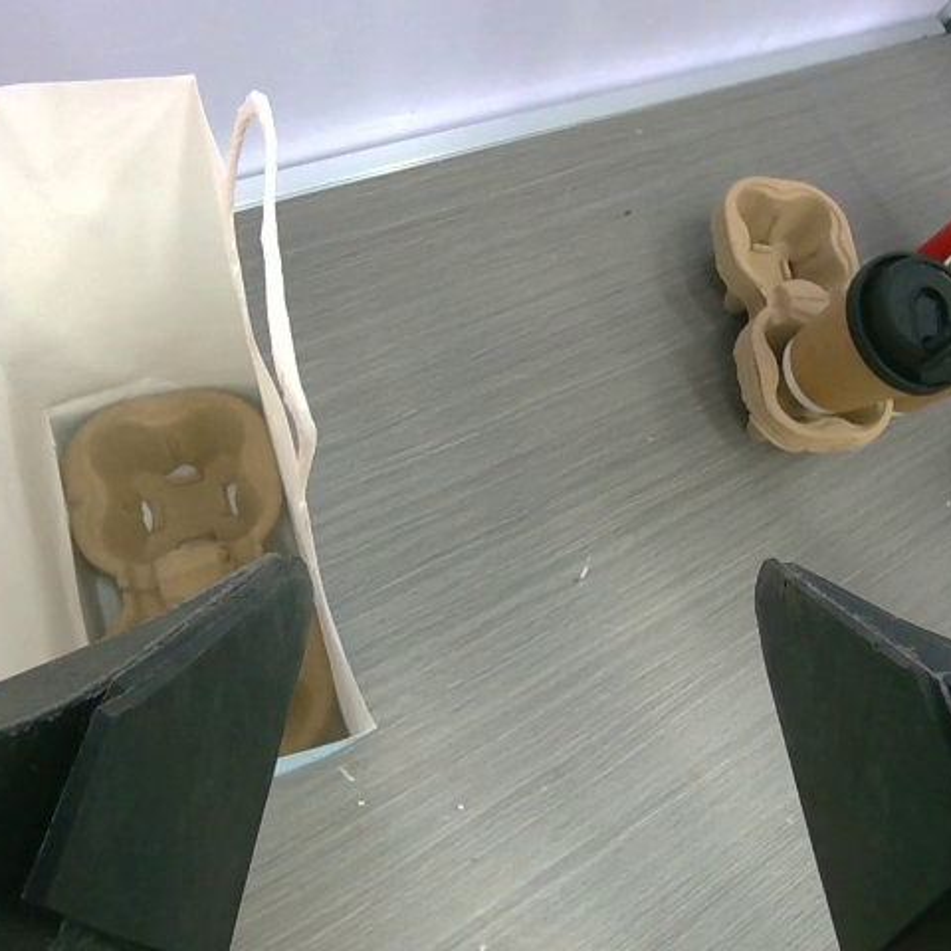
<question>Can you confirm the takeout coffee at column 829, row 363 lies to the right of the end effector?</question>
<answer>yes</answer>
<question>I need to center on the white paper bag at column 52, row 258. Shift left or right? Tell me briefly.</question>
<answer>The white paper bag at column 52, row 258 lies to the gripper's left.</answer>
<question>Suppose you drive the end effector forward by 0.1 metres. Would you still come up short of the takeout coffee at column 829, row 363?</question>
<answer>yes</answer>
